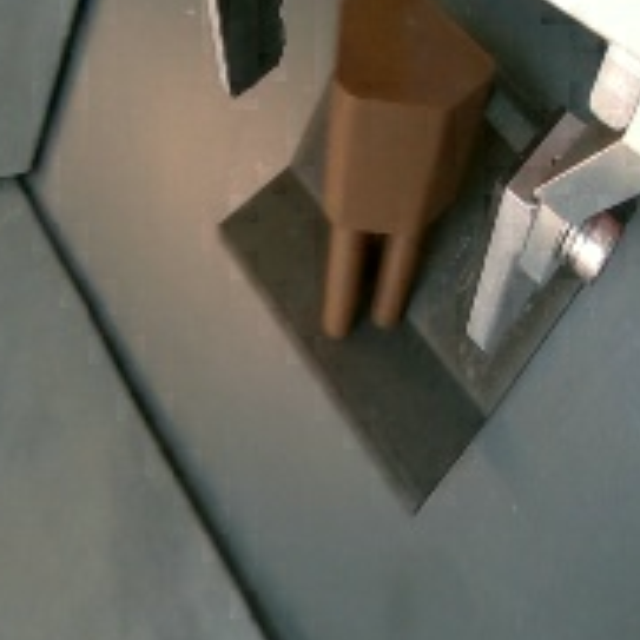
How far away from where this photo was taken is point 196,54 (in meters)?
0.28

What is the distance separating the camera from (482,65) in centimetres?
13.7

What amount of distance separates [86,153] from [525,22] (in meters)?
0.27

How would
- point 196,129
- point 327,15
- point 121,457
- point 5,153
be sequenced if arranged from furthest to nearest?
point 5,153
point 121,457
point 196,129
point 327,15

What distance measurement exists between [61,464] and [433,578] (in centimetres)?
20.9

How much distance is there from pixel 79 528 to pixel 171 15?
0.700ft

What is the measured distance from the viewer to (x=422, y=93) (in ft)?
0.43

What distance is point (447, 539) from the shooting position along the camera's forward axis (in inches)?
9.20

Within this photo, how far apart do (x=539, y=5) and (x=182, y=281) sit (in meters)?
0.20

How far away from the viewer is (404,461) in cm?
20.4

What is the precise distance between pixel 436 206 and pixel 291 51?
0.397 feet

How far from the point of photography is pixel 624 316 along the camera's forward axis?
0.19m

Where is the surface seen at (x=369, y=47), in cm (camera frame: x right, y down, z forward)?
(1.3, -5.2, 13.7)

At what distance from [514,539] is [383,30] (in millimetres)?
156

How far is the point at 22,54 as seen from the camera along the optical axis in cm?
33.6

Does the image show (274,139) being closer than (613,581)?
No

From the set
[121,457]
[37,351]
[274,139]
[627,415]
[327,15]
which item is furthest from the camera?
[37,351]

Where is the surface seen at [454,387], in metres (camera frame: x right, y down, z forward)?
(0.052, 0.019, 0.215)

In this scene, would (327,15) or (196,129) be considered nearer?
(327,15)

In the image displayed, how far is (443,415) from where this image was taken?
21.1 cm

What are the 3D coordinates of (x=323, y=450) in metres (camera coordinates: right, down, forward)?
(0.002, 0.046, 0.265)

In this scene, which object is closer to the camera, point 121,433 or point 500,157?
point 500,157

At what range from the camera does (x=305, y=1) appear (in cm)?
24.3
